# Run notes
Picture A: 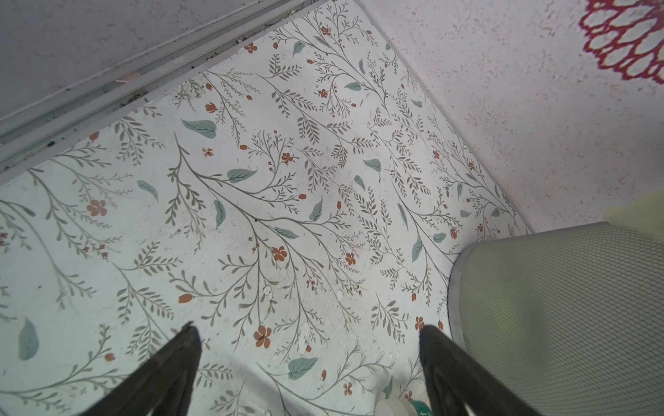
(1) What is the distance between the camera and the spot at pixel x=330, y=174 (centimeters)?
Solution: The camera is 30.1 centimetres from the spot at pixel x=330, y=174.
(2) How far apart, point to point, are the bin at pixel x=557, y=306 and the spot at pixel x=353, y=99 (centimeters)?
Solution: 32.9 centimetres or so.
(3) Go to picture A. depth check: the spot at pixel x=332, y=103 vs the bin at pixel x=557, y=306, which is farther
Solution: The spot at pixel x=332, y=103 is deeper.
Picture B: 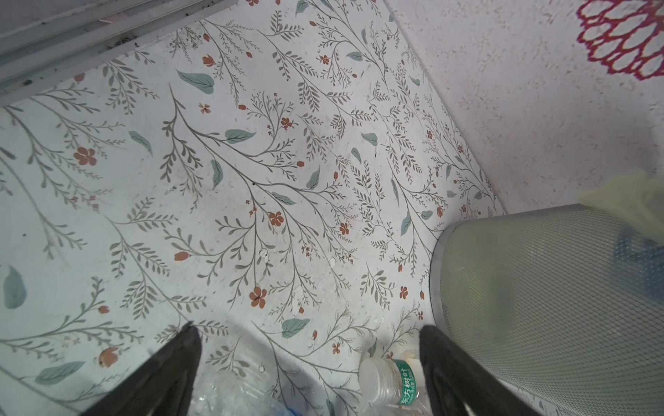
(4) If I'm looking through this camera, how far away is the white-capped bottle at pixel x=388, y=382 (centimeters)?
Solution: Estimated at 24.3 centimetres.
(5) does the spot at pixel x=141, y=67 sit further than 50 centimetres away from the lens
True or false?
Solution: false
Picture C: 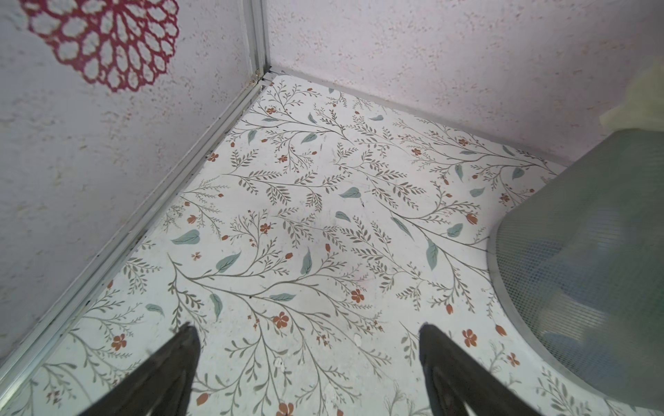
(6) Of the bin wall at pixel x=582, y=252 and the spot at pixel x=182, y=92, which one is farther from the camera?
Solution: The spot at pixel x=182, y=92 sits farther back.
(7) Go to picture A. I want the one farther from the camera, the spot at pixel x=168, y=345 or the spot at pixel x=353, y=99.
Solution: The spot at pixel x=353, y=99 is farther.
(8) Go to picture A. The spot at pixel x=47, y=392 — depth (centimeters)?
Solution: It's roughly 16.1 centimetres from the lens.
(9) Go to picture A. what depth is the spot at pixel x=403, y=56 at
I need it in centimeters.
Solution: Around 45.6 centimetres.
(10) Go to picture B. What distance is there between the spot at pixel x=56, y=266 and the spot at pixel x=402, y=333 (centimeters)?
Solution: It's about 36.0 centimetres.
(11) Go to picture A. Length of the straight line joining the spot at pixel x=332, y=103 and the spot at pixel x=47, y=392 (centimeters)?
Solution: The distance is about 37.5 centimetres.
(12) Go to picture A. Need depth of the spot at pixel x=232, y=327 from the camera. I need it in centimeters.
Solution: Close to 21.7 centimetres.
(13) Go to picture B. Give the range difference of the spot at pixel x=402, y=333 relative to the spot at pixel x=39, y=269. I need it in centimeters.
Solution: Roughly 15.1 centimetres farther from the camera.
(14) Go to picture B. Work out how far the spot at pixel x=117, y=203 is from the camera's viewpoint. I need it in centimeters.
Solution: Close to 18.8 centimetres.
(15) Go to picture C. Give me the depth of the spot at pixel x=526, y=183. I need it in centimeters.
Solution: Looks like 37.0 centimetres.
